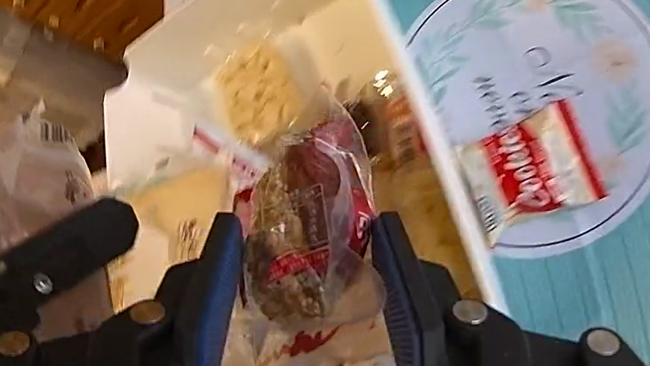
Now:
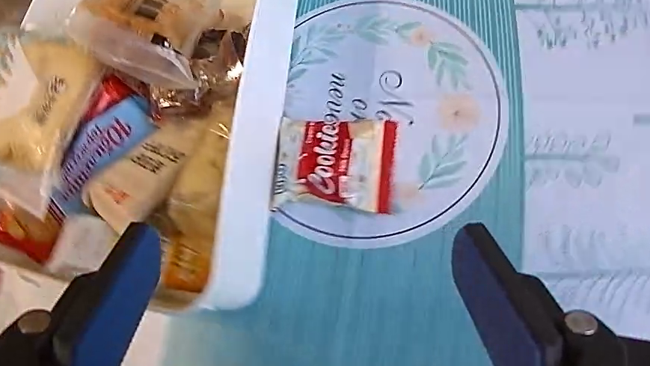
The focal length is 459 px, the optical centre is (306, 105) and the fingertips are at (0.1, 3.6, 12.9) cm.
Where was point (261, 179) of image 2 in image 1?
[478, 226]
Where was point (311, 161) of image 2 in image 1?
[511, 180]
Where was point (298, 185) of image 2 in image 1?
[509, 211]
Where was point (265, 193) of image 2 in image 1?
[481, 235]
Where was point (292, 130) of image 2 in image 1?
[471, 157]
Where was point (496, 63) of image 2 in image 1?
out of view
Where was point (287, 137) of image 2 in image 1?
[471, 167]
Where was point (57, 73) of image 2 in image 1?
[183, 218]
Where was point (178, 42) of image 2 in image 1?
[299, 122]
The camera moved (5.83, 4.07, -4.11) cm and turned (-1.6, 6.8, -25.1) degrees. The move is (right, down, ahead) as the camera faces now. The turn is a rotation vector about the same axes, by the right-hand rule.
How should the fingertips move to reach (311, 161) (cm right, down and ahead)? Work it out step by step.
Same point in image 1: (511, 180)
Lens distortion: too large to triangulate
Estimated depth ≈ 29.9 cm
Right of the camera = (x − centre x) × depth ÷ focal length = (311 − 306) × 29.9 ÷ 459 = 0.3 cm
Down from the camera = (y − centre y) × depth ÷ focal length = (161 − 105) × 29.9 ÷ 459 = 3.6 cm
Offset = (right, down, depth) − fingertips = (0.3, 3.6, 29.9) − (0.1, 3.6, 12.9) = (0.2, 0.0, 17.0) cm
Between the fingers? no
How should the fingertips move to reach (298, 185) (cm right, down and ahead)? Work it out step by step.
Same point in image 1: (509, 211)
Lens distortion: too large to triangulate
Estimated depth ≈ 29.6 cm
Right of the camera = (x − centre x) × depth ÷ focal length = (298 − 306) × 29.6 ÷ 459 = -0.5 cm
Down from the camera = (y − centre y) × depth ÷ focal length = (185 − 105) × 29.6 ÷ 459 = 5.2 cm
Offset = (right, down, depth) − fingertips = (-0.5, 5.2, 29.6) − (0.1, 3.6, 12.9) = (-0.6, 1.6, 16.7) cm
Between the fingers? no
